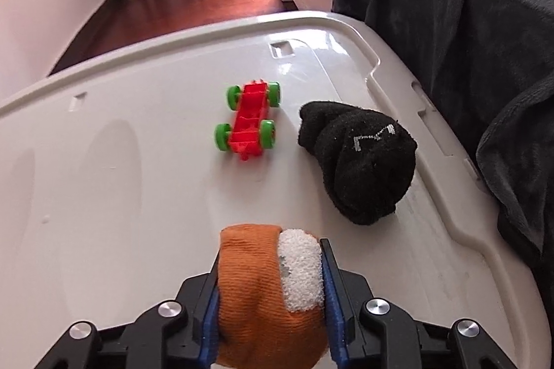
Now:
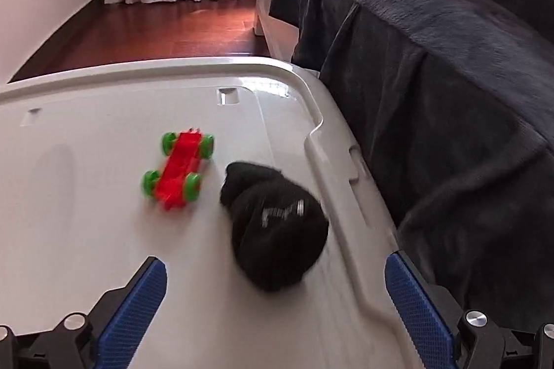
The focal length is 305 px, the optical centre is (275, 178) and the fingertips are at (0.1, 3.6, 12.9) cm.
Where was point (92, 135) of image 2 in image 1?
[148, 105]
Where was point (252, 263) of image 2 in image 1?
[350, 192]
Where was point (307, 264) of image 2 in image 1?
[403, 188]
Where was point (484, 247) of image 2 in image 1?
out of view
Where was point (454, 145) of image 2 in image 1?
[513, 66]
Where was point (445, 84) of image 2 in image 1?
[495, 10]
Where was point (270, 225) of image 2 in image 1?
[364, 150]
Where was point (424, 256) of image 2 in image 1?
[503, 175]
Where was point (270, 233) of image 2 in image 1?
[366, 158]
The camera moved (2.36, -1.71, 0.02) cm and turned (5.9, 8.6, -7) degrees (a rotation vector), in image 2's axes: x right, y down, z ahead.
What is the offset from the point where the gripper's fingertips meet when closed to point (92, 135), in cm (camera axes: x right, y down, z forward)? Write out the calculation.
In image 1: (148, 105)
Lens distortion: too large to triangulate
Depth by eye ≈ 24.1 cm
Right of the camera ≈ -16.8 cm
Down from the camera ≈ -4.0 cm
Offset = (right, down, depth) - fingertips = (-16.8, -4.0, 24.1) - (0.1, 3.6, 12.9) = (-16.9, -7.6, 11.2) cm
Is that point where the fingertips would close? no
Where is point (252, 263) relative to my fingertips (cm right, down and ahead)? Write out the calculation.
In image 1: (350, 192)
Lens distortion: small
With the camera's turn undone = (350, 192) rotated by (-5.9, -8.6, 7) degrees = (299, 229)
Disparity in x = 299 - 252 = 47 px
Pixels from centre = 299 - 275 = 24 px
Depth = (focal length * move right - pixels from centre * move ahead) / disparity = (305 * 2.36 - 24 * 0.02) / 47 = (719.8 - 0.48) / 47 = 719.32 / 47 = 15.3 cm
Right of the camera = (x - centre x) * depth / focal length = (252 - 275) * 15.3 / 305 = -1.2 cm
Down from the camera = (y - centre y) * depth / focal length = (263 - 178) * 15.3 / 305 = 4.3 cm
Offset = (right, down, depth) - fingertips = (-1.2, 4.3, 15.3) - (0.1, 3.6, 12.9) = (-1.3, 0.7, 2.4) cm
Is that point where the fingertips would close? no
